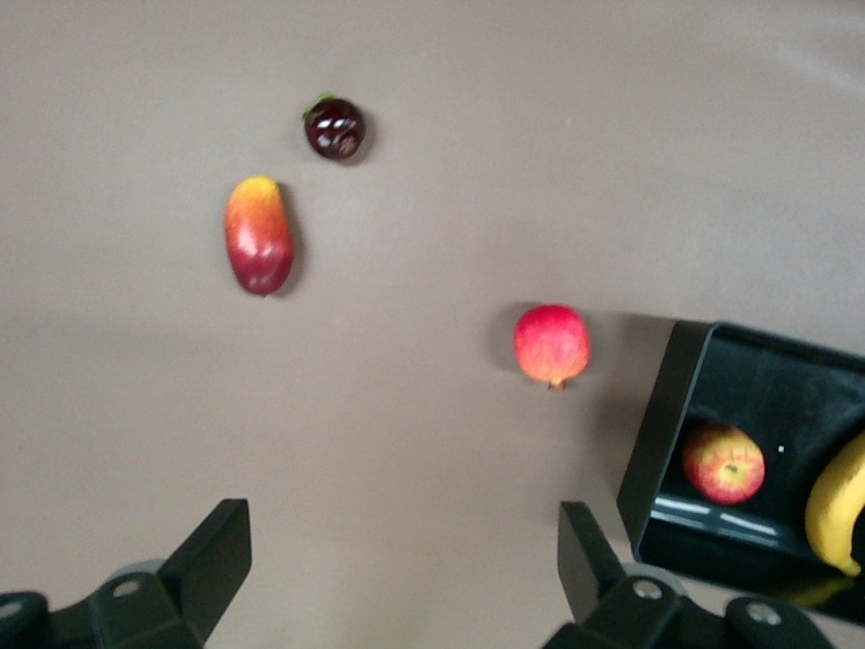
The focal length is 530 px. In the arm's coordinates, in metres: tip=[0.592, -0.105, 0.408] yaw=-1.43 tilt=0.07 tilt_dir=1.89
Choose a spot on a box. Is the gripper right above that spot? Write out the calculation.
Box: pixel (662, 433)
Going straight down, the gripper lands at: (455, 348)
Gap right in the picture ≈ 0.201 m
Gap up in the picture ≈ -0.077 m
Picture right, in the arm's axes = (cos(yaw), sin(yaw)) = (cos(-1.43), sin(-1.43)) = (0.140, -0.990)
Picture up, in the arm's axes = (-sin(yaw), cos(yaw)) = (0.990, 0.140)
Move = gap right × picture right + gap up × picture up = 0.201 × (0.140, -0.990) + (-0.077) × (0.990, 0.140) = (-0.048, -0.210) m
Goal = tip + move = (0.592, -0.105) + (-0.048, -0.210) = (0.544, -0.315) m
Distance to move = √((-0.048)² + (-0.210)²) = 0.215 m
Lined up (within 0.02 m)? 0.215 ≥ 0.02, so no
